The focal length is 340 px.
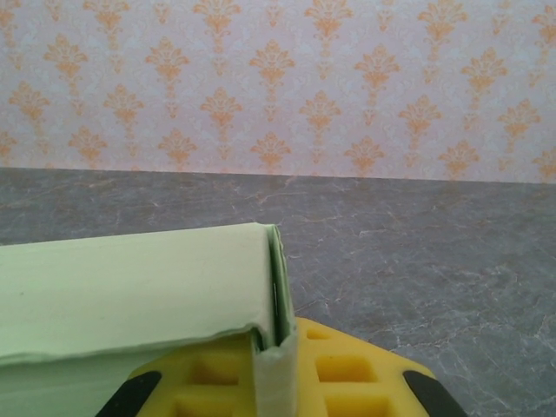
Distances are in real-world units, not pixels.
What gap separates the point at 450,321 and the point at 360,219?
0.539ft

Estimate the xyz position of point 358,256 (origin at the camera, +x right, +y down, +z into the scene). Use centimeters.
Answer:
(8.0, 5.3, 35.4)

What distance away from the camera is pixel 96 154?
52.8 centimetres

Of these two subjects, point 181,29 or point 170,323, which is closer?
point 170,323

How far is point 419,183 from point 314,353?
489mm

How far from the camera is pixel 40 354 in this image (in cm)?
7.2

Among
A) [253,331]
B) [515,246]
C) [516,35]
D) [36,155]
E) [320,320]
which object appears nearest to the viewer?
[253,331]

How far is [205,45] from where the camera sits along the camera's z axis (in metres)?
0.448

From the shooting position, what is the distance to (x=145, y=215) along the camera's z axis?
0.414 m

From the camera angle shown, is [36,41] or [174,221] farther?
[36,41]

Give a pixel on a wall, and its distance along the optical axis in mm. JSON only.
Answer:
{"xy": [278, 87], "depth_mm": 471}

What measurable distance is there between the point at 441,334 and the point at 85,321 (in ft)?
0.889

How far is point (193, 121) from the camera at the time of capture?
49.8 centimetres

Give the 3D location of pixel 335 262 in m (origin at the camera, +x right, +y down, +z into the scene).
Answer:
(0.055, 0.058, 0.345)

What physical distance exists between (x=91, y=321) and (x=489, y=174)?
0.583 m

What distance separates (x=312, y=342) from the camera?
7.4 cm

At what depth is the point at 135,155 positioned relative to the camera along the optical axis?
0.527m

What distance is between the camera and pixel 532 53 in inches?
17.26
